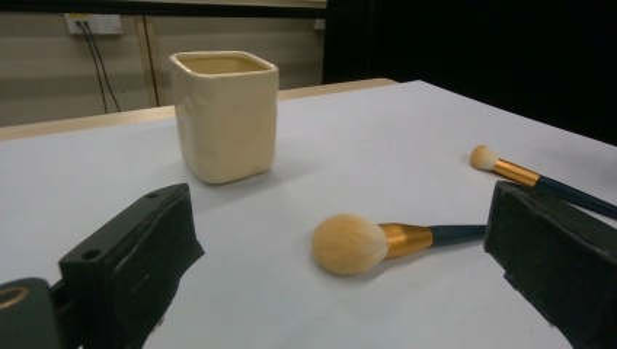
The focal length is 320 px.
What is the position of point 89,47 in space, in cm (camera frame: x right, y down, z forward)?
(-83.4, -48.5, 118.9)

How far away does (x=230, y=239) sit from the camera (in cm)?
25.2

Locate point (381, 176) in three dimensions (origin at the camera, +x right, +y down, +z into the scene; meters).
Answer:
(0.082, 0.002, 0.356)

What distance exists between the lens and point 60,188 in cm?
28.4

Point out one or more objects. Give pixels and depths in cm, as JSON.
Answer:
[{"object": "cream cup", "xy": [226, 111], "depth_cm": 26.8}, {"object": "large brush", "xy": [364, 242], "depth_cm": 22.4}]

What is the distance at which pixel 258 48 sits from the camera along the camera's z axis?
1.67 meters

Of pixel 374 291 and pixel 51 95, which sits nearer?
pixel 374 291

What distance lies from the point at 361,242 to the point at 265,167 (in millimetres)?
145

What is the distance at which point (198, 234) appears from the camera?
0.828ft

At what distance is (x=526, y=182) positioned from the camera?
366 mm

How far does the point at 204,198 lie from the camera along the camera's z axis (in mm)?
292

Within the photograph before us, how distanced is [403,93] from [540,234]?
0.61 meters

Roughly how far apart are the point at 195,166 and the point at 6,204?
0.15 meters

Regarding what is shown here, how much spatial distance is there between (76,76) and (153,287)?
4.845ft

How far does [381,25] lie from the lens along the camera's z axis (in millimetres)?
1439

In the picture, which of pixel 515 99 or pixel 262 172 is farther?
pixel 515 99

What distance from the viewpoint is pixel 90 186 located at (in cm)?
28.9
